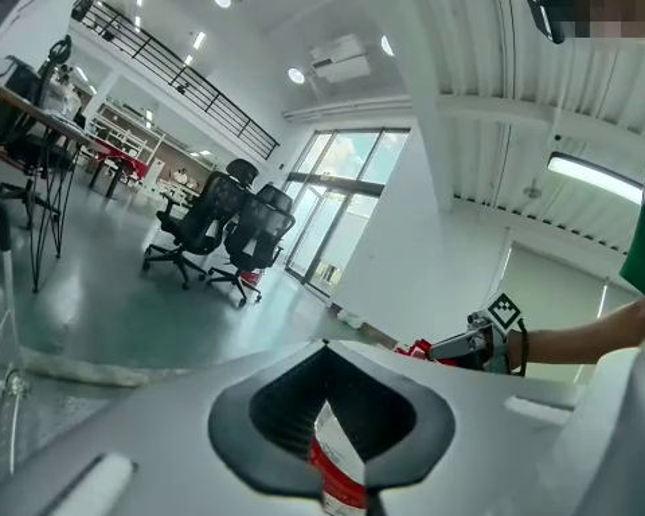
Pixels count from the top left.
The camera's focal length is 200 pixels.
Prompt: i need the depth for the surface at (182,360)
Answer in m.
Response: 0.85

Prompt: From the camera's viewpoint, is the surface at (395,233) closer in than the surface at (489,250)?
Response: no

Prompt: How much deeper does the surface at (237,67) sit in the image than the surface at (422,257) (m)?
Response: 1.27

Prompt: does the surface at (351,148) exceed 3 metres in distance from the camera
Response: yes

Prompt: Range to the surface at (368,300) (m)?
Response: 3.33

